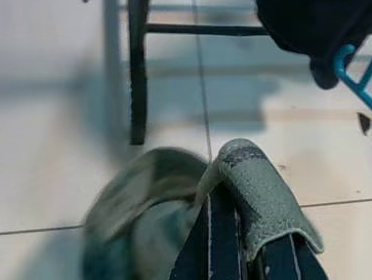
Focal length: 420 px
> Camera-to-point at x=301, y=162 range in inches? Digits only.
28.9
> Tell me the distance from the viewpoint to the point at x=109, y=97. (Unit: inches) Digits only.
28.1
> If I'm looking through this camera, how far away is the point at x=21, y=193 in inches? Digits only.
25.7
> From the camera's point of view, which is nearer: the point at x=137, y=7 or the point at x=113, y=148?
point at x=137, y=7
